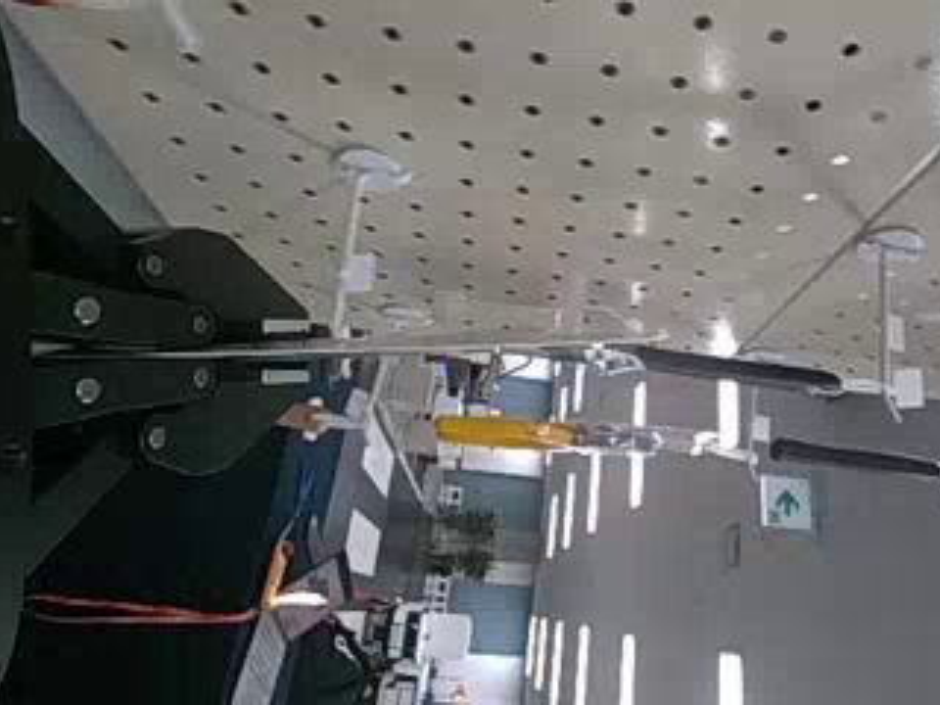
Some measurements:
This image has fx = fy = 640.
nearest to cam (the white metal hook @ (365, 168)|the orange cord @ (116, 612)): white metal hook
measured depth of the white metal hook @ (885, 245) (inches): 13.9
